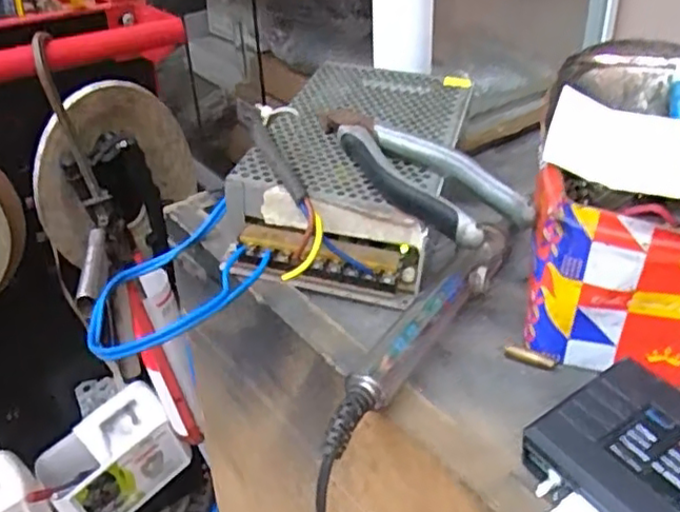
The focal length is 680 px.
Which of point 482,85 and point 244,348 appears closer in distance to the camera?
point 244,348

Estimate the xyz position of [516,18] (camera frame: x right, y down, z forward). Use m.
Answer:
(0.208, -0.281, 0.794)

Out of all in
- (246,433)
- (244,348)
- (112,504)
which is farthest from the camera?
(112,504)

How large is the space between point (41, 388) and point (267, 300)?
49.9cm

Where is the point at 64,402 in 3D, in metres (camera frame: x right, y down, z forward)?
(-0.304, 0.162, 0.764)

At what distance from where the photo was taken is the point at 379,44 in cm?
59.4

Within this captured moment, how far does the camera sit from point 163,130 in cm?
66.5

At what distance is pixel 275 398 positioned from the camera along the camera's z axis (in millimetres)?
399

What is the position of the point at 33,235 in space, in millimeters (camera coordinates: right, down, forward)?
(-301, -20, 675)

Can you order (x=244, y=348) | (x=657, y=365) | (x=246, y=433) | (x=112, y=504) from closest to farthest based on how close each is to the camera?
1. (x=657, y=365)
2. (x=244, y=348)
3. (x=246, y=433)
4. (x=112, y=504)

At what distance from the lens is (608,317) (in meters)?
0.301

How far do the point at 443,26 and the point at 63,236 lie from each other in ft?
1.462

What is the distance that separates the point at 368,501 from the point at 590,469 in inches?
5.32

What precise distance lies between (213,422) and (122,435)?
27.1 centimetres

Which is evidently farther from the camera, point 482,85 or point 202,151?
point 202,151

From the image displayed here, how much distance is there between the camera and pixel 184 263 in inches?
17.47

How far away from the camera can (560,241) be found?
0.973ft

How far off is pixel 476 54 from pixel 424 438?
64.0 centimetres

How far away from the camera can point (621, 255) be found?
0.922 ft

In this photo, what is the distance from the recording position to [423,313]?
32.1cm

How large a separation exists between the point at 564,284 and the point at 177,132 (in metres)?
0.478

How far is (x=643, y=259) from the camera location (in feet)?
0.914

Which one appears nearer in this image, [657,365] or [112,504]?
[657,365]
